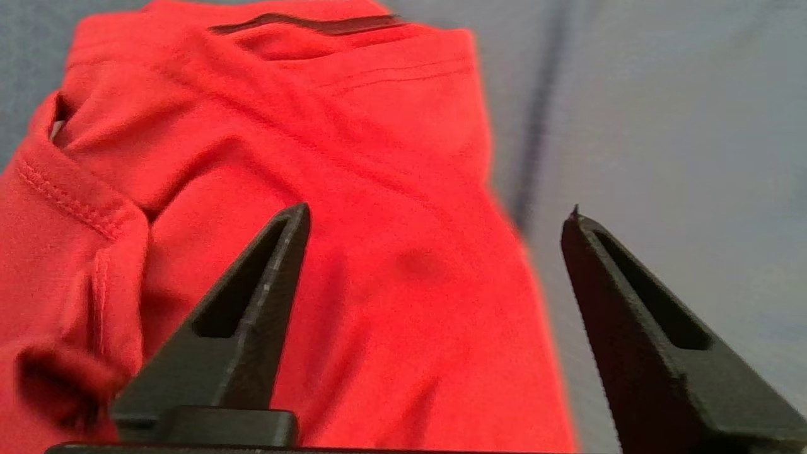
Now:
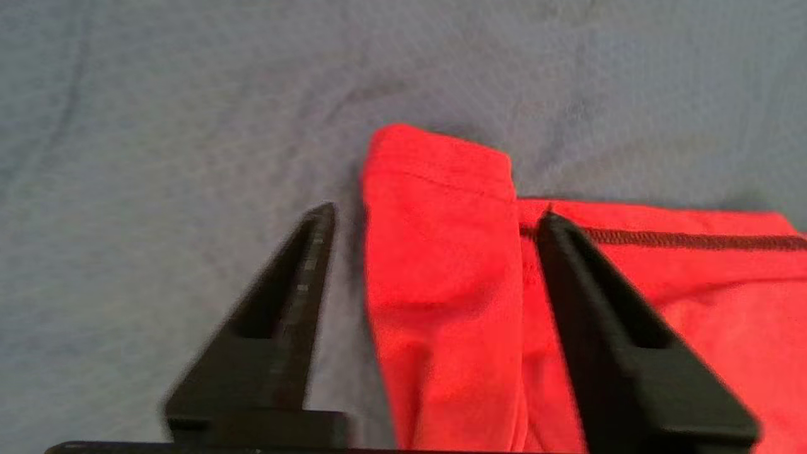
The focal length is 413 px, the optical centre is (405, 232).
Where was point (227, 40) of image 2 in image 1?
out of view
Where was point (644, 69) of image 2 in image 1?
out of view
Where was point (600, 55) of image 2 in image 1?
out of view
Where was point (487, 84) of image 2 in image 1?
out of view
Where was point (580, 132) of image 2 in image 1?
out of view
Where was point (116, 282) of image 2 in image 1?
out of view
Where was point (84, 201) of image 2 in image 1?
out of view
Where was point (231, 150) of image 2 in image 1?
out of view
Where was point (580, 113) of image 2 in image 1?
out of view
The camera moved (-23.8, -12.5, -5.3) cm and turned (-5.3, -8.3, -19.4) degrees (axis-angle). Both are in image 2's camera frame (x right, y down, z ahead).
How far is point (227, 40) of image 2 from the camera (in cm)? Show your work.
Same point in image 1: out of view, so can't triangulate
Depth ≈ 16.8 cm
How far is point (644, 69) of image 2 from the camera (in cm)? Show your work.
Same point in image 1: out of view, so can't triangulate
Depth ≈ 22.3 cm
